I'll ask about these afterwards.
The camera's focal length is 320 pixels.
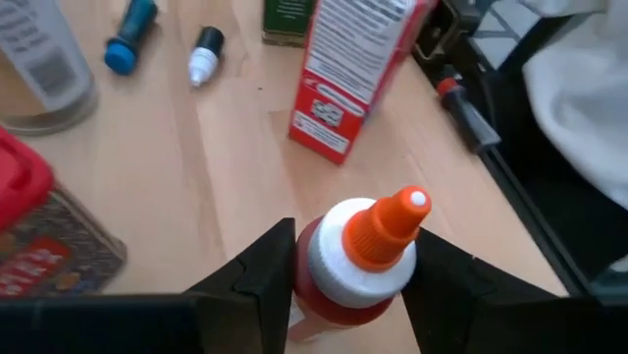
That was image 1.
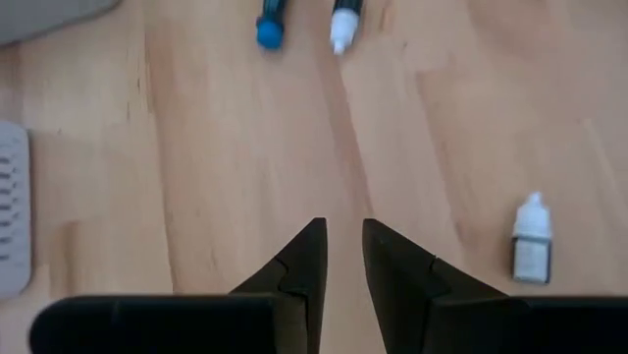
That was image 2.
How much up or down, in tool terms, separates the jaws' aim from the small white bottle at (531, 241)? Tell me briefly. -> Nudge it 0.033 metres down.
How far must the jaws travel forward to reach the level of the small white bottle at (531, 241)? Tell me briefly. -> That'd be 0.051 metres.
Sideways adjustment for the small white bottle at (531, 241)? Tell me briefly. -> 0.104 metres to the right, approximately.
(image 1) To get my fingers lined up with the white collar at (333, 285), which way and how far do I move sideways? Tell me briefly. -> 0.006 metres to the left or so.
